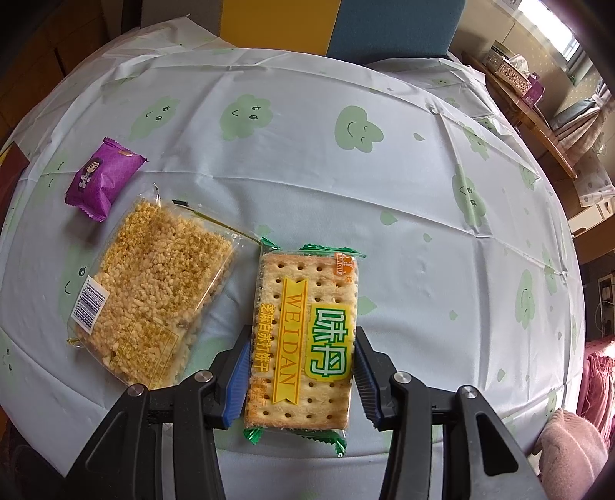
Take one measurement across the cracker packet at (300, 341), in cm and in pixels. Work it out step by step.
True size ≈ 4.6 cm
Opposite edges: (252, 337), (353, 347)
Size in pixels = √((353 - 252)² + (347 - 337)²) = 101 px
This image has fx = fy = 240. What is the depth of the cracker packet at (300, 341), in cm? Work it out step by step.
Distance = focal length × true size / size in pixels = 240 × 4.6 / 101 = 10.9 cm
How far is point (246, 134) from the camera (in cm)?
16.0
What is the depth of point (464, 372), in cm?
12.9
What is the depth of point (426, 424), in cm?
5.1
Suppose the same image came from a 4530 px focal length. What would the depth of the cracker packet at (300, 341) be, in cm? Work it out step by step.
Distance = focal length × true size / size in pixels = 4530 × 4.6 / 101 = 206.3 cm
